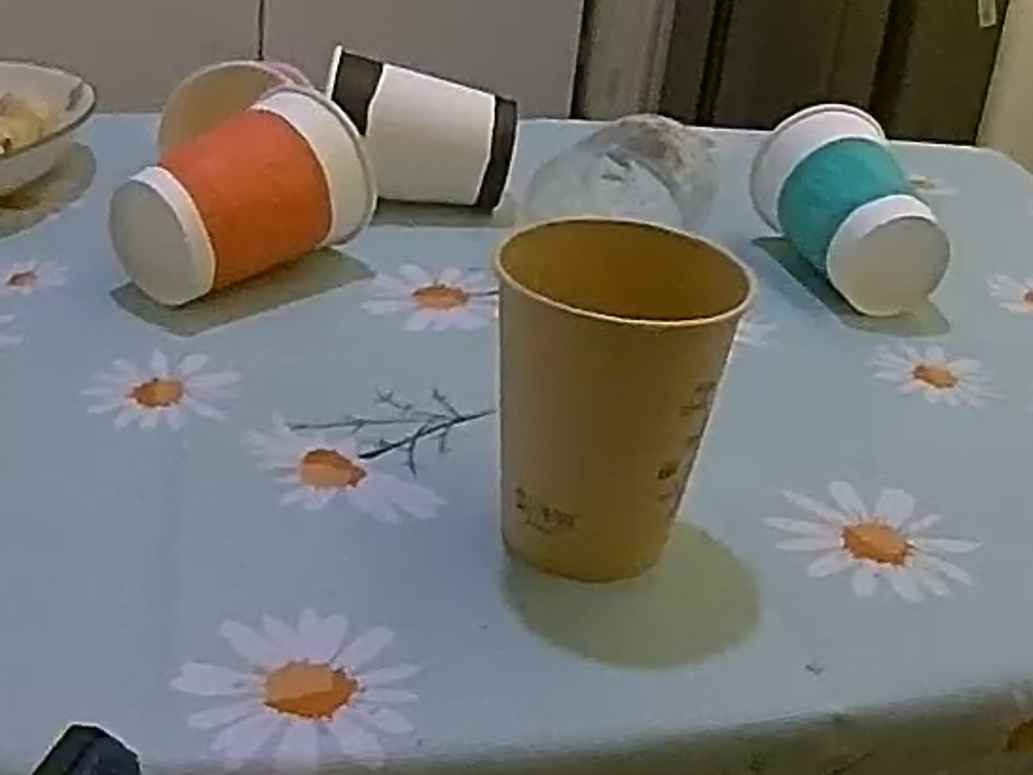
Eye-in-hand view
Prompt: Making a collage where they overlap and the real depth order is kept, which of the tan paper cup @ (616, 321) or the orange-banded cup @ (270, 184) goes behind?
Response: the orange-banded cup

Prompt: To place a cup beside the orange-banded cup @ (270, 184) on the side away from the teal-banded cup @ (827, 184), should it go left or right of the orange-banded cup @ (270, 184) in the image?
Response: left

Prompt: To widen the gap between the orange-banded cup @ (270, 184) and the teal-banded cup @ (827, 184) by moving only the teal-banded cup @ (827, 184), should it be shoved left or right in the image?
Response: right

